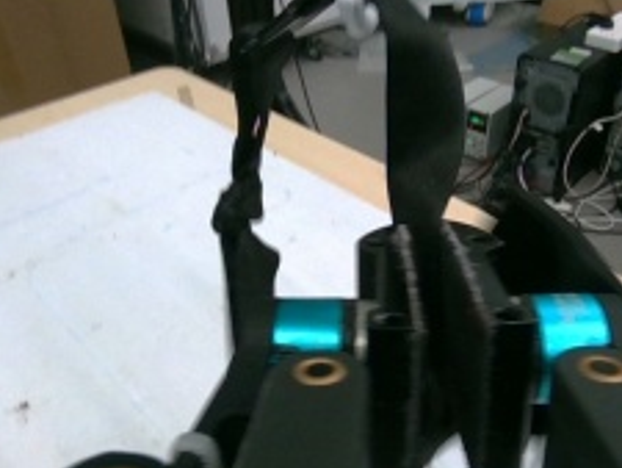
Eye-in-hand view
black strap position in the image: column 418, row 117
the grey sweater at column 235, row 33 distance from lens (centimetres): No grey sweater visible.
